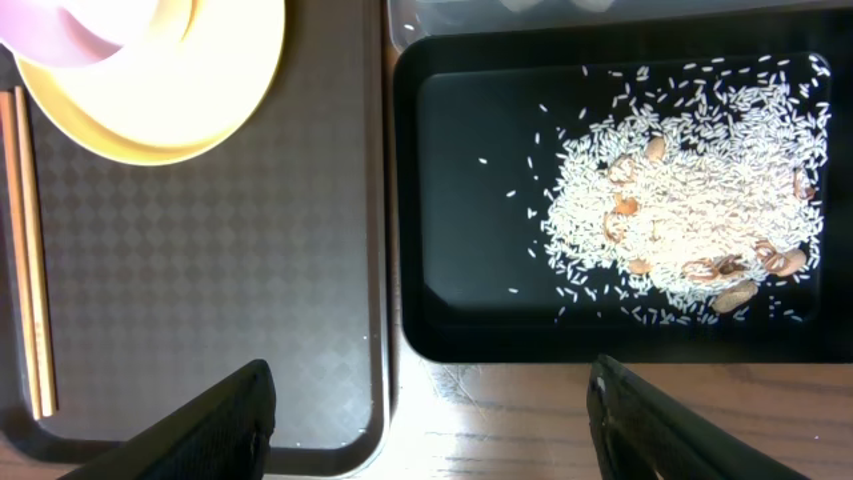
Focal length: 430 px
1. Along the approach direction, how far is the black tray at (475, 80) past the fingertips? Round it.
22 cm.
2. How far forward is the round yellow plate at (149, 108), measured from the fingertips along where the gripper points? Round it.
23 cm.
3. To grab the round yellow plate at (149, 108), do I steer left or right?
Left.
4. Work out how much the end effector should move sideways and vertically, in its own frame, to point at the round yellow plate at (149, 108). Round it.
19 cm to the left, then 3 cm up.
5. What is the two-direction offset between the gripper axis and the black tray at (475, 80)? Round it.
3 cm to the right, then 5 cm up.
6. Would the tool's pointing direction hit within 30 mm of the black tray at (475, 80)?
No.
